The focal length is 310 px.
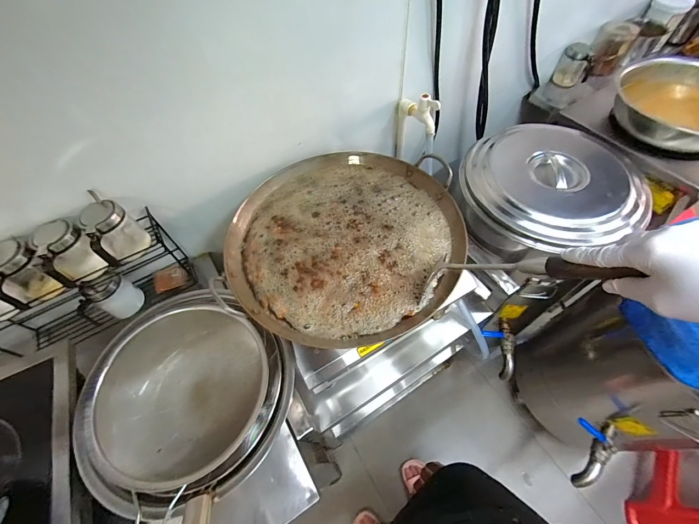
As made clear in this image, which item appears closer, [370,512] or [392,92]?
[392,92]

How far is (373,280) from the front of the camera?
1.926ft

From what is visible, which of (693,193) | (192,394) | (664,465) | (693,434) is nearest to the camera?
(192,394)

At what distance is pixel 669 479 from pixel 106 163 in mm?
1825

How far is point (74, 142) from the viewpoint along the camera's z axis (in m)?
0.696

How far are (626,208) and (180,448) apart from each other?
41.78 inches

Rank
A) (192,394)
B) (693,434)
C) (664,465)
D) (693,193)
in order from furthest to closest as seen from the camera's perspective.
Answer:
1. (664,465)
2. (693,193)
3. (693,434)
4. (192,394)

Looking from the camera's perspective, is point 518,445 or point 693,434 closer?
point 693,434

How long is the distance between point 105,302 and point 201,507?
46.2cm

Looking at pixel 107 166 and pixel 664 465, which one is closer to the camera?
pixel 107 166

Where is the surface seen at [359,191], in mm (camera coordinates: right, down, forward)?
(22, -159, 705)

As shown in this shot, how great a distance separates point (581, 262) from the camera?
31.5 cm

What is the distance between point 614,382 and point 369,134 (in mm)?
1017

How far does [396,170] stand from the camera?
729mm

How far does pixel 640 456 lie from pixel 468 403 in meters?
0.561

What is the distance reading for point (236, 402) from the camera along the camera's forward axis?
23.78 inches

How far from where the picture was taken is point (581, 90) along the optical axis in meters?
1.015

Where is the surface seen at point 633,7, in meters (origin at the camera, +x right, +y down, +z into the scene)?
(0.902, -0.807, 0.994)

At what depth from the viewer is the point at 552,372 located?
105.0 centimetres

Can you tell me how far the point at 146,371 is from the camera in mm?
606

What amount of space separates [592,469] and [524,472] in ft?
1.232

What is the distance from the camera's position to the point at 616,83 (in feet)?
2.793

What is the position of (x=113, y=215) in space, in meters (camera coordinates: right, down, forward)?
(-0.428, -0.084, 0.569)
